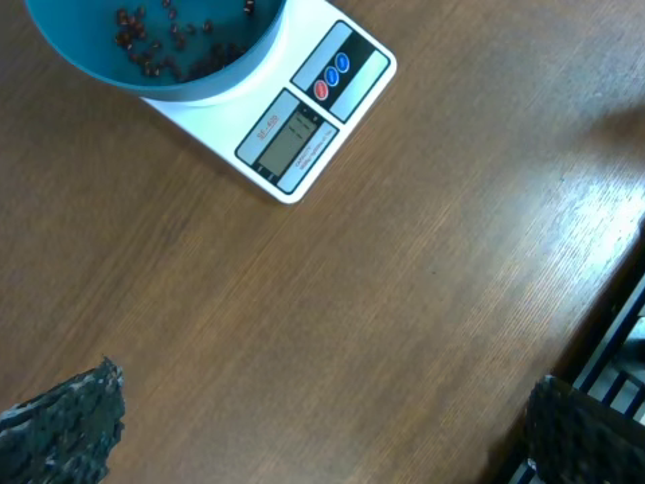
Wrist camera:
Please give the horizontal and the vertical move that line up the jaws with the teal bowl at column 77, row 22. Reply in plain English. You point straight at the teal bowl at column 77, row 22 after moving 17.5 cm to the left and 7.7 cm up.
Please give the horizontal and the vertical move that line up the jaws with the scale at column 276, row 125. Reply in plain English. You point straight at the scale at column 276, row 125 after moving 4.5 cm to the left and 0.3 cm up.
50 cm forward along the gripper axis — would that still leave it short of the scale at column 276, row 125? Nope
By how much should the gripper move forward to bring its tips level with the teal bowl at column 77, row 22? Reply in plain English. Along the tool axis, the teal bowl at column 77, row 22 sits beyond the tool tip by 26.0 cm.
